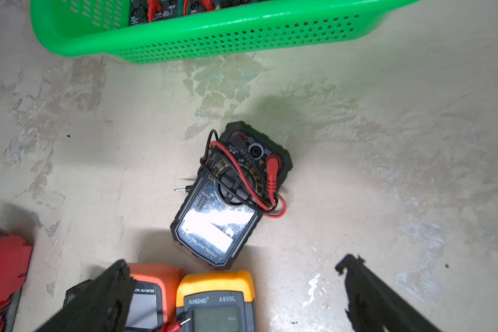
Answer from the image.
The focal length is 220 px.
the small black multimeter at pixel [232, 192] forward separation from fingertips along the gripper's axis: 0.09 m
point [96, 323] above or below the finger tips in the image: below
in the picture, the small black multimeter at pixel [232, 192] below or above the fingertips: above
